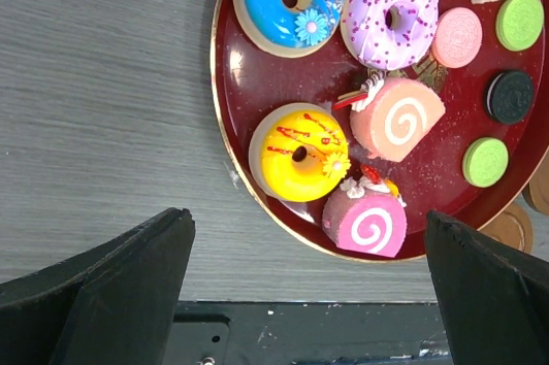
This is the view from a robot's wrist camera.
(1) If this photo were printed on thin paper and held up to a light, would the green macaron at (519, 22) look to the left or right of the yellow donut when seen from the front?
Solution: Right
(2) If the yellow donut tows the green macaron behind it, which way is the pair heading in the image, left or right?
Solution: Left
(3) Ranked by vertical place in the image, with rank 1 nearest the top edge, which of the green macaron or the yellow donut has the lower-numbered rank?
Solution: The green macaron
